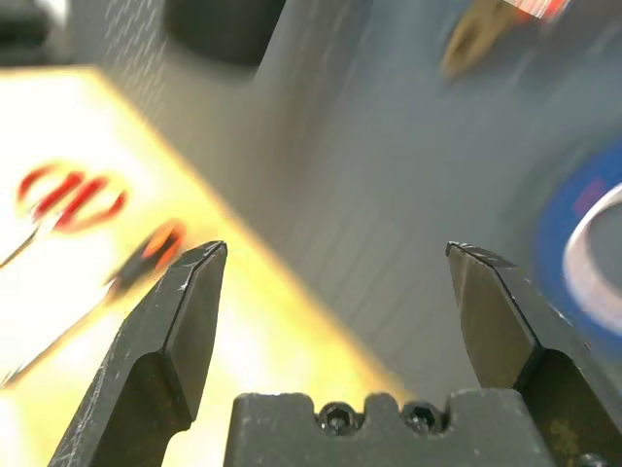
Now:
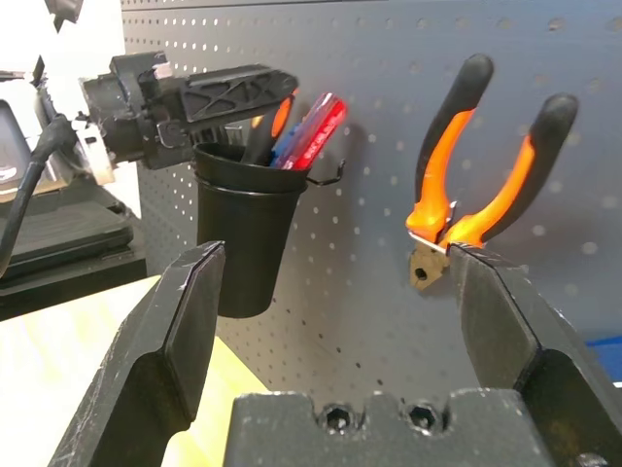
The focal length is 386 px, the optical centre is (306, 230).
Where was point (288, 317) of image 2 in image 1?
[261, 117]
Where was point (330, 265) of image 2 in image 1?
[332, 43]
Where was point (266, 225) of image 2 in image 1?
out of view
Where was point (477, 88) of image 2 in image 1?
out of view
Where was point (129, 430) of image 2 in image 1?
on the gripper
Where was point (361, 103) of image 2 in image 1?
out of view
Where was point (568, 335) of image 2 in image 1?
on the gripper
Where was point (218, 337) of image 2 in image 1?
[167, 146]
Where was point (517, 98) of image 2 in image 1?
out of view
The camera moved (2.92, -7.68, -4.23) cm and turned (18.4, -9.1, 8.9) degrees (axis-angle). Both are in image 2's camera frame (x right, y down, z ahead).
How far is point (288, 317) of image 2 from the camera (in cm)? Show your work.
Same point in image 1: (261, 117)
Lens distortion: small
With the camera's turn undone = (261, 117) rotated by (-18.4, 9.1, -8.9) degrees = (317, 247)
Parallax in y = 247 - 317 = -70 px
Pixels from centre = 247 - 230 = 17 px
Depth = (focal length * move down - pixels from centre * move ahead) / parallax = (386 * (-7.68) - 17 * (-4.23)) / (-70) = (-2964.48 - (-71.91)) / (-70) = -2892.57 / (-70) = 41.3 cm
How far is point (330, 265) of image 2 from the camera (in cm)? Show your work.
Same point in image 1: (332, 43)
Lens distortion: small
With the camera's turn undone = (332, 43) rotated by (-18.4, 9.1, -8.9) degrees = (371, 171)
Parallax in y = 171 - 265 = -94 px
Pixels from centre = 171 - 230 = -59 px
Depth = (focal length * move down - pixels from centre * move ahead) / parallax = (386 * (-7.68) - (-59) * (-4.23)) / (-94) = (-2964.48 - 249.57) / (-94) = -3214.05 / (-94) = 34.2 cm
